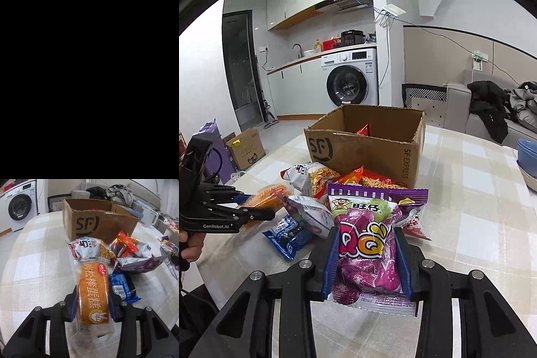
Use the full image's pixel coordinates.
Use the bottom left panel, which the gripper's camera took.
1. What's the camera's distance to the cake seen at (93, 294) (m)?
around 0.101 meters
2. Estimate the distance from the camera to the checked table seen at (31, 256). I need it in m.
around 0.241 meters
3. Please report the distance between the lens and the spot at pixel (112, 219). I need it in m.
around 0.221 meters
